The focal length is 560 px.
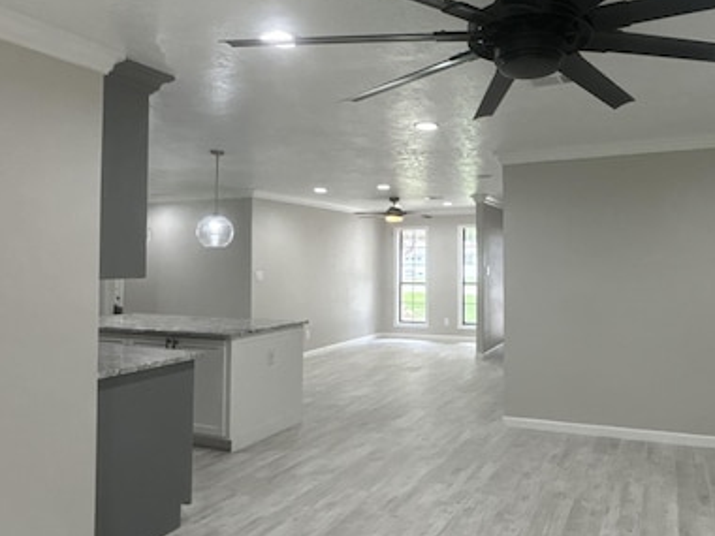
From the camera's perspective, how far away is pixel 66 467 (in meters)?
2.66

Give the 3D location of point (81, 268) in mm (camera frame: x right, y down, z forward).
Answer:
(-1157, -9, 2679)

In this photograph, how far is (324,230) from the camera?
9.10 m

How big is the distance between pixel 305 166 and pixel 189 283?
11.6 feet

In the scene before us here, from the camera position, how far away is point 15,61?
2.41 metres

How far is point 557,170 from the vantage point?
14.6 feet

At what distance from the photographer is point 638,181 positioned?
13.5 feet

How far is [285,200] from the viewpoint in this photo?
8314mm

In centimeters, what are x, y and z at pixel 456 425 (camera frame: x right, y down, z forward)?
(88, 136, 486)

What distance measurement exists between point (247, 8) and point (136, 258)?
139 cm

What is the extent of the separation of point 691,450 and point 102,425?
3.81 metres

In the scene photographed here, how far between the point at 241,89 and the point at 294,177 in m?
3.21

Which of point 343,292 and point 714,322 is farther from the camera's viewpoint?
point 343,292

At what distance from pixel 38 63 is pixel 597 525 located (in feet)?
11.1

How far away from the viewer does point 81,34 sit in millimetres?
2510

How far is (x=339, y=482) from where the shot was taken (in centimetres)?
374

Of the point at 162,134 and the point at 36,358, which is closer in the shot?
the point at 36,358

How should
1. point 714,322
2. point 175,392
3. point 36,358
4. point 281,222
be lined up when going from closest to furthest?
point 36,358 < point 175,392 < point 714,322 < point 281,222

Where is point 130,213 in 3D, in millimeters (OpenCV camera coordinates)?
(-1066, -273, 2955)

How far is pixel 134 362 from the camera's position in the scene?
3097 millimetres

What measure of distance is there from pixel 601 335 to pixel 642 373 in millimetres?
419

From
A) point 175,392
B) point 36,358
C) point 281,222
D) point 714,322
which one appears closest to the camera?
point 36,358
